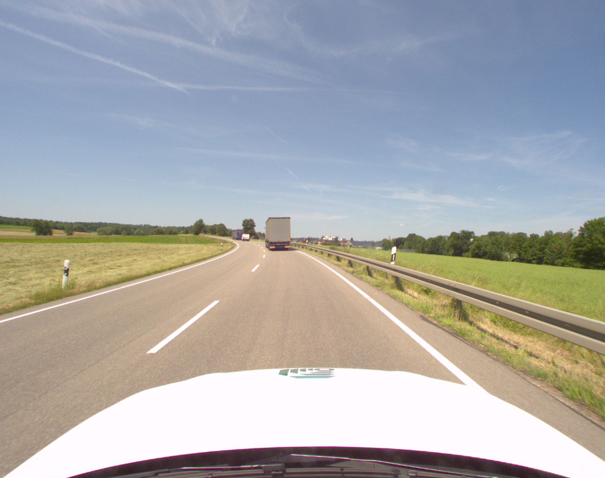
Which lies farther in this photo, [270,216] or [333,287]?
[270,216]

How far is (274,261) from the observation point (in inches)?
920

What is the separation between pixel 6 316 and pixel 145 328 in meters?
3.77

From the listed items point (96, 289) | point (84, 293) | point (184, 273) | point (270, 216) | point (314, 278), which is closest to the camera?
point (84, 293)

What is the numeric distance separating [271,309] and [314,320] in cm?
145

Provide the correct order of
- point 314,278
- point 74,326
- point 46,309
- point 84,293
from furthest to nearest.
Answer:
point 314,278 > point 84,293 > point 46,309 > point 74,326

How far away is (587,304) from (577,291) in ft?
14.2

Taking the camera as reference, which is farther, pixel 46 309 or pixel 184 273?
pixel 184 273

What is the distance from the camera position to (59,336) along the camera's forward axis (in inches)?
224

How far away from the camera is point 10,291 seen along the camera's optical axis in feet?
50.6

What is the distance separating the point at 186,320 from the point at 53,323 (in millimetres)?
2528

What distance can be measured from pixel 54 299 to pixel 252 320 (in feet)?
21.0

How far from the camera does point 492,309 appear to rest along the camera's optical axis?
5.11 m

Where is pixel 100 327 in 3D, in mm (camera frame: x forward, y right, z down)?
(6300, -3718, 1601)

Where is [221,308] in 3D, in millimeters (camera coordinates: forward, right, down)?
(7741, -1822, 1546)

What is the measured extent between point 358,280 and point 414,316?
5.55 metres

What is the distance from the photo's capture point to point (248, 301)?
845 centimetres

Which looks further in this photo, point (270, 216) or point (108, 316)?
point (270, 216)

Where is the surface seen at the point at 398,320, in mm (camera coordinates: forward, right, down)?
(6266, 1752, 1472)

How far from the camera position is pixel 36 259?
3240 centimetres

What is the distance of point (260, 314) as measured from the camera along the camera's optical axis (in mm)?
6947

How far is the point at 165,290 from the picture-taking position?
10.9m

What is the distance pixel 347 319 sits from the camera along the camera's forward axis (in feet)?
21.0
